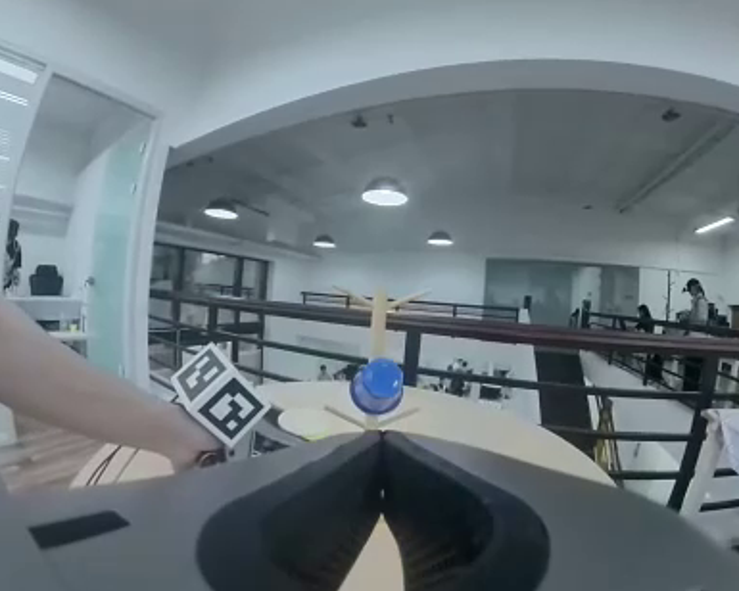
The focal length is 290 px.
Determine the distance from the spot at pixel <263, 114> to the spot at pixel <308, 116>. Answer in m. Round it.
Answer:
0.3
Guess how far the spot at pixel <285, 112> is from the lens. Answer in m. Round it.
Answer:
1.5
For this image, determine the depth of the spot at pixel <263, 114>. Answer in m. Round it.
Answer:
1.6
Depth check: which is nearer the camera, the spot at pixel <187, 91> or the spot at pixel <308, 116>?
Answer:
spot at pixel <308, 116>
